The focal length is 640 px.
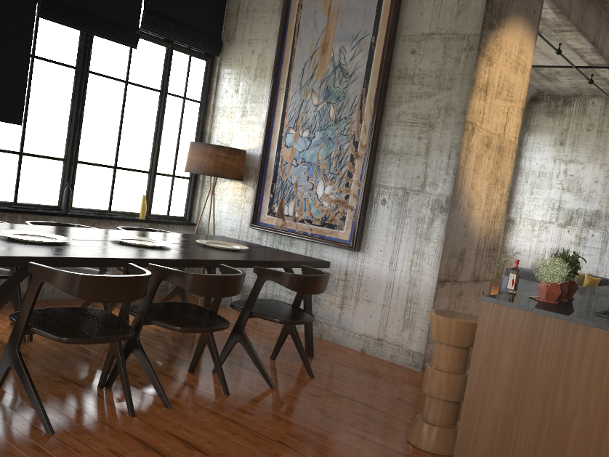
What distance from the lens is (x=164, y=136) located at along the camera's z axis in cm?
840

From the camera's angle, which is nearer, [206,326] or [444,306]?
[206,326]

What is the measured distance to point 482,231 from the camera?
24.1 feet

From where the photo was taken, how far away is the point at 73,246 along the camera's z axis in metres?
4.82

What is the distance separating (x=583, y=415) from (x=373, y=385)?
2.86 metres

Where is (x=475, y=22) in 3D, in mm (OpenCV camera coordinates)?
(1731, -2086, 6543)

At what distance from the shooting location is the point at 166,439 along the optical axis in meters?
4.04

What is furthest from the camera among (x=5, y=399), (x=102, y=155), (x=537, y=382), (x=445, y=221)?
(x=102, y=155)

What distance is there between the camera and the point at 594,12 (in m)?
10.0

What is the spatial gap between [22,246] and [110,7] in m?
3.99

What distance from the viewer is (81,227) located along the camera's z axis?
6.15m

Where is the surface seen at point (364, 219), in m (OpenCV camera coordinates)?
(0.67, -0.10, 7.20)

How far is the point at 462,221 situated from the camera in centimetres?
689

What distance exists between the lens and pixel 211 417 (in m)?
4.53

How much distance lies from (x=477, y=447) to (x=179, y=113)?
623cm

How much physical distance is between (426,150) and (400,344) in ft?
6.82

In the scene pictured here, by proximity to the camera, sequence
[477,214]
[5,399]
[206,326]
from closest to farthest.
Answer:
[5,399] < [206,326] < [477,214]

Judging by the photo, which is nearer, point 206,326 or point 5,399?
point 5,399

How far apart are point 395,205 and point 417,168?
465 mm

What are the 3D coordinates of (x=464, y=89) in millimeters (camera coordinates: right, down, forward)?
(1633, -1413, 6577)

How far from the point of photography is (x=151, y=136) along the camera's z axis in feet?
27.0

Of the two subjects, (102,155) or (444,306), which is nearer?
(444,306)

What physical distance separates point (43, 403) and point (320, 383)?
239cm
